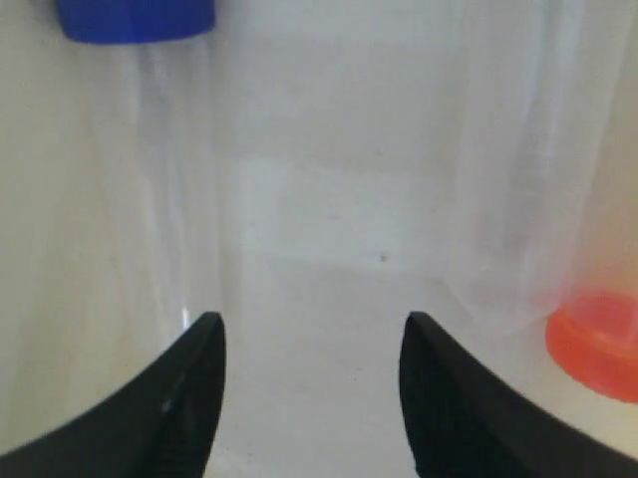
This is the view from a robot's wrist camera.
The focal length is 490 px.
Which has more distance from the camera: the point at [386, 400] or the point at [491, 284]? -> point at [386, 400]
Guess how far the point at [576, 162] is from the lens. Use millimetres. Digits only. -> 131
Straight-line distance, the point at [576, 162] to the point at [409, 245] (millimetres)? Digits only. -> 50
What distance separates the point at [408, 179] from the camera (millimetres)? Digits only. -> 140
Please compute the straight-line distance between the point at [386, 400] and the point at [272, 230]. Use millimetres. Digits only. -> 75
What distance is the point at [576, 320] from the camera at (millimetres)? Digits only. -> 148
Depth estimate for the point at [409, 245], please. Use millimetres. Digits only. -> 149
